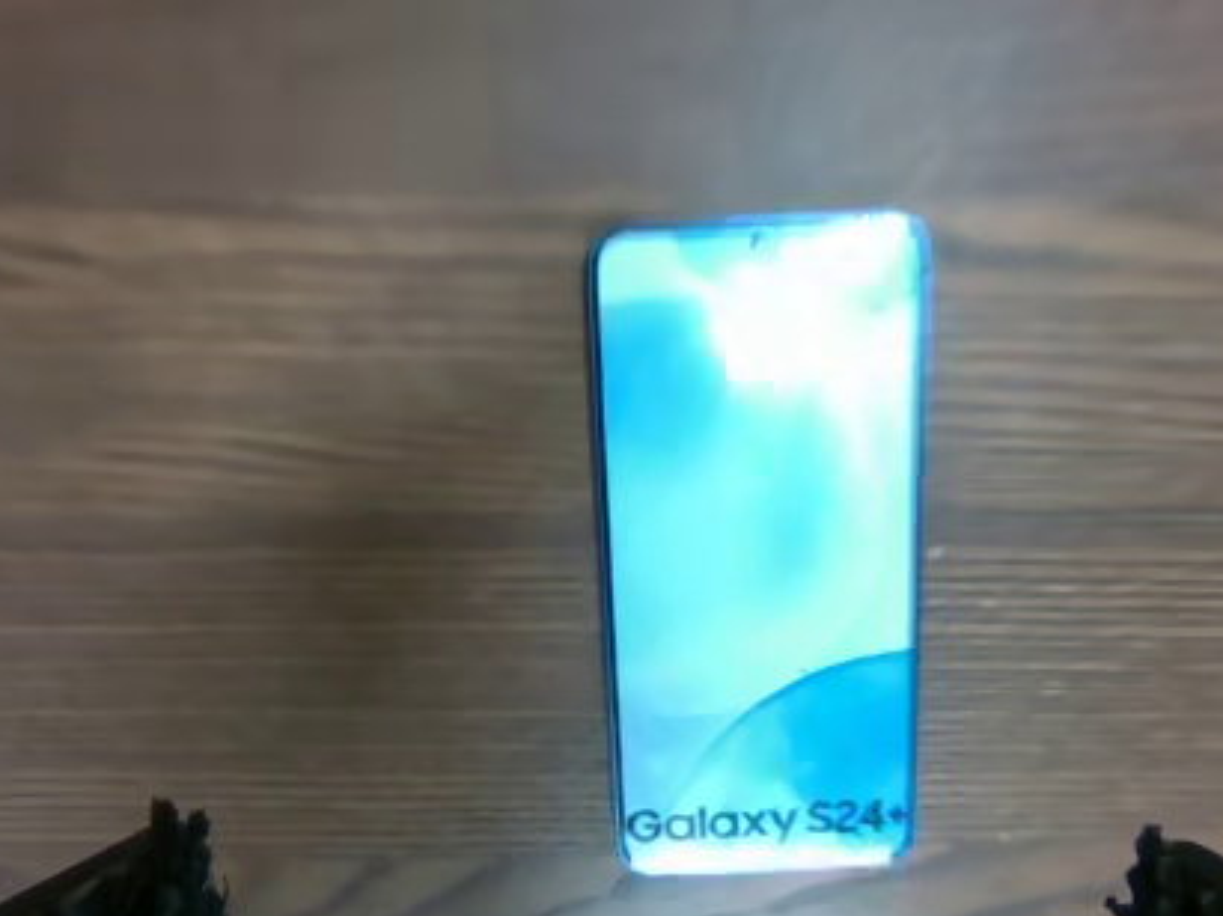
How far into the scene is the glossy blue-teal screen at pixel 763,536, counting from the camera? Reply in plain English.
The estimated depth of the glossy blue-teal screen at pixel 763,536 from the camera is 0.229 m.

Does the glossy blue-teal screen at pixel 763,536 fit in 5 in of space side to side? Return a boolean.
true

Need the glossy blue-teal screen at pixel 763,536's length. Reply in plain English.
The object referred to as the glossy blue-teal screen at pixel 763,536 is roughly 0.160 m long.

